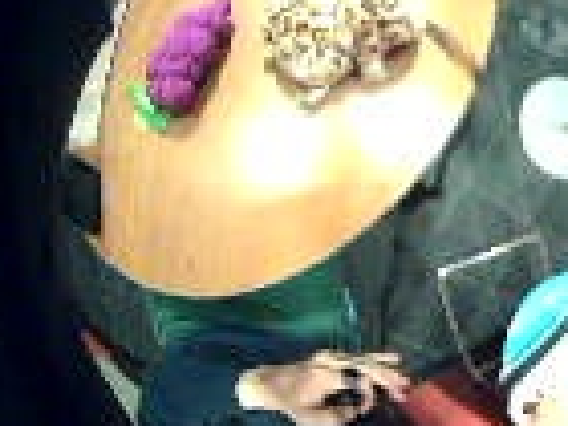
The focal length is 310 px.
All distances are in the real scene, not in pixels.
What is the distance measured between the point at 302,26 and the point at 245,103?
10.9cm

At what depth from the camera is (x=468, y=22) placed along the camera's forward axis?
12.15 inches

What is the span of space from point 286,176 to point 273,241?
0.231ft

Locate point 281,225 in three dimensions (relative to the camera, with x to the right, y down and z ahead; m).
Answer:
(-0.002, 0.013, 0.365)

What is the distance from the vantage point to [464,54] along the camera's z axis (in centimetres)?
31.2

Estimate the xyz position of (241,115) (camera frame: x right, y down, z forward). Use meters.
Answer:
(-0.053, -0.101, 0.364)

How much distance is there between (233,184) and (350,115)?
152mm

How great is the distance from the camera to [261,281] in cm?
37.9

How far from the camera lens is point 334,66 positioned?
1.085ft

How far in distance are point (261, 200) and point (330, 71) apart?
0.523 ft

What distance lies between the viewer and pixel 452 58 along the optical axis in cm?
31.9

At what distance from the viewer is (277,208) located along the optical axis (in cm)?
36.4

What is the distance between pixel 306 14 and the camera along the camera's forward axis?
0.342m

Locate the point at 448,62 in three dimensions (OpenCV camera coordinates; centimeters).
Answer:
(18.7, -18.8, 32.0)

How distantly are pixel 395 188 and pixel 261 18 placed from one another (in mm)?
257

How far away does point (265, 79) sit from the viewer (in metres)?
0.355

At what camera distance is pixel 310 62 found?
0.345 meters

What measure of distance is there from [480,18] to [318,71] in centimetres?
23.8
